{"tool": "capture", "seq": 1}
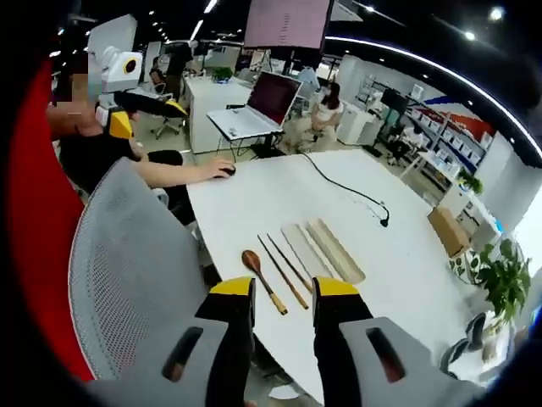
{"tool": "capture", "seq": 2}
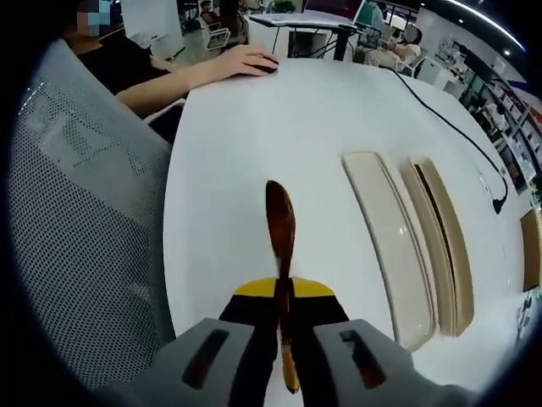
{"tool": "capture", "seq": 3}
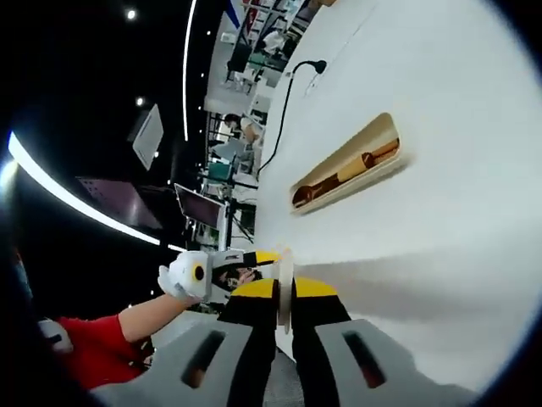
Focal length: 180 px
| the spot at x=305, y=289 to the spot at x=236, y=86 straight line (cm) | 661.0 |
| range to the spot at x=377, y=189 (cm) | 16.8 |
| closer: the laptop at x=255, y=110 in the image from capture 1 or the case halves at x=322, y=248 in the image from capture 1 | case halves |
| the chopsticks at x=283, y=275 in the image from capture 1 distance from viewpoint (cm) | 40.2 |
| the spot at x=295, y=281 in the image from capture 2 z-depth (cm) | 10.0 |
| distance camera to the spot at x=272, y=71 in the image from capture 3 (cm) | 369.1 |
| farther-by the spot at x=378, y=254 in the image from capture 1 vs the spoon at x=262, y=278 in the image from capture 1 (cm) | 11.9 |
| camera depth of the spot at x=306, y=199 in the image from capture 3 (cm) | 28.6 |
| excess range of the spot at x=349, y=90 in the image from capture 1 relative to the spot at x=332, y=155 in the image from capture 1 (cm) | 382.7 |
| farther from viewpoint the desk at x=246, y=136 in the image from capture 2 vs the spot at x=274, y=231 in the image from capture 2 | desk at x=246, y=136 in the image from capture 2 |
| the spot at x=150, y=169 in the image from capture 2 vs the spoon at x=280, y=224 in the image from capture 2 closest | spoon at x=280, y=224 in the image from capture 2 |
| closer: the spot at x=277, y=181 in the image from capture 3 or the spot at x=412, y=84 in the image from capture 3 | spot at x=412, y=84 in the image from capture 3 |
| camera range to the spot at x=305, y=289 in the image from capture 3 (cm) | 9.2 |
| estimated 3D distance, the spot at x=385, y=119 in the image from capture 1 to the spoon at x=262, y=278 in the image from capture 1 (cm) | 488.7 |
